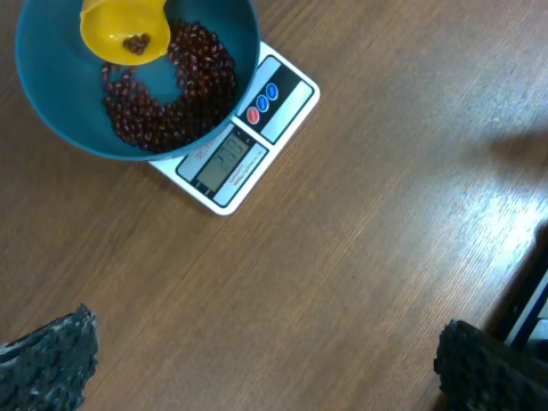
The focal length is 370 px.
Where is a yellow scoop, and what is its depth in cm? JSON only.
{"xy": [114, 18], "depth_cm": 28.8}
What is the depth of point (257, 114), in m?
0.337
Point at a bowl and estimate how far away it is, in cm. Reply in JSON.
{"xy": [58, 66], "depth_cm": 28.7}
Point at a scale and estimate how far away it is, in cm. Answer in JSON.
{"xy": [218, 172], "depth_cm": 32.9}
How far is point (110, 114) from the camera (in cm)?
31.5
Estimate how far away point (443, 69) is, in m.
0.375
